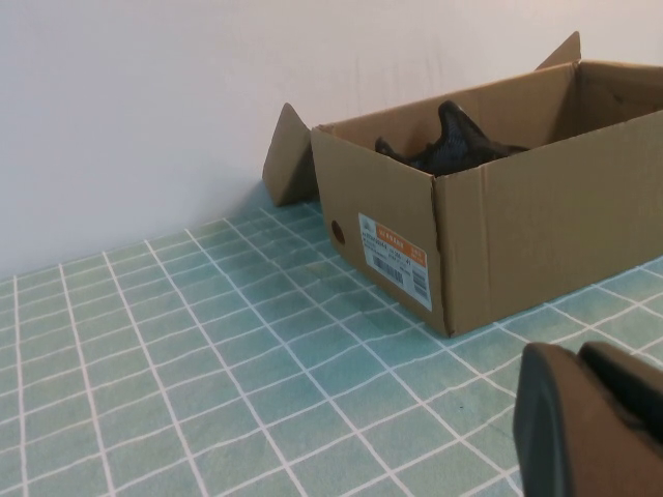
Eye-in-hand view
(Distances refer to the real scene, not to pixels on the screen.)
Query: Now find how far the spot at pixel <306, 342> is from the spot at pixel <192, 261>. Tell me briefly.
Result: Roughly 23.8 centimeters in a straight line.
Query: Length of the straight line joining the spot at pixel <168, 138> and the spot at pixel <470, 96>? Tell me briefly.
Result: It comes to 33.9 centimeters.
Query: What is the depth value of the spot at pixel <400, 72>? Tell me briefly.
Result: The camera is 79.6 centimeters from the spot at pixel <400, 72>.
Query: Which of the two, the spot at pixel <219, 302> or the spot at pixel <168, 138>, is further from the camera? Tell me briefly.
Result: The spot at pixel <168, 138> sits farther back.
